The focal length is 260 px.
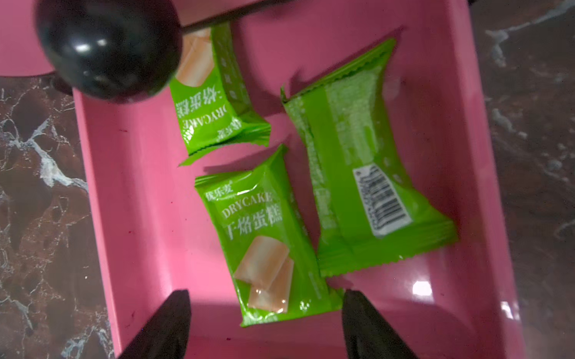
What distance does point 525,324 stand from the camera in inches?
4.88

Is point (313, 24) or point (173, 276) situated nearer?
point (313, 24)

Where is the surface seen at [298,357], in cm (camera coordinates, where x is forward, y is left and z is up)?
(13.4, -0.5, -7.9)

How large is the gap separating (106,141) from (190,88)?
0.196 feet

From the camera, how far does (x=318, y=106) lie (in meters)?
0.105

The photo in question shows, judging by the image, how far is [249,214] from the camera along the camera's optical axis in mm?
124

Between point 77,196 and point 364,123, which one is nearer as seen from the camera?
point 364,123

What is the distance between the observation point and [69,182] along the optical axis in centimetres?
19.1

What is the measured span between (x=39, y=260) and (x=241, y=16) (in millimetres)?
258

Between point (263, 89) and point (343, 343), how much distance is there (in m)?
0.122

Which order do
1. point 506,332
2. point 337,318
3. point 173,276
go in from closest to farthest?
1. point 506,332
2. point 337,318
3. point 173,276

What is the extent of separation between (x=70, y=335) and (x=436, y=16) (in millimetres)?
300

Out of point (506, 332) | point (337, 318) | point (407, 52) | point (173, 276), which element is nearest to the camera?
point (506, 332)

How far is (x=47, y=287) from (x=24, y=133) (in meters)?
0.124

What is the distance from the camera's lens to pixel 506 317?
0.294ft

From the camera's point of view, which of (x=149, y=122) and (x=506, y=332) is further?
(x=149, y=122)

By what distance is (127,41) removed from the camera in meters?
0.049

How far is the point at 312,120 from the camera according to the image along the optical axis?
10.6 cm

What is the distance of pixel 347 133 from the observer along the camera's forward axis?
10.1 centimetres

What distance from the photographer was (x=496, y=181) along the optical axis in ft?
0.281

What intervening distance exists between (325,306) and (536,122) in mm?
115

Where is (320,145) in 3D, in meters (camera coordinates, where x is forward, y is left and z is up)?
(0.104, -0.013, 0.013)

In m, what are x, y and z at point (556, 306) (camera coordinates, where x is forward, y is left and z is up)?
(0.121, -0.108, -0.047)
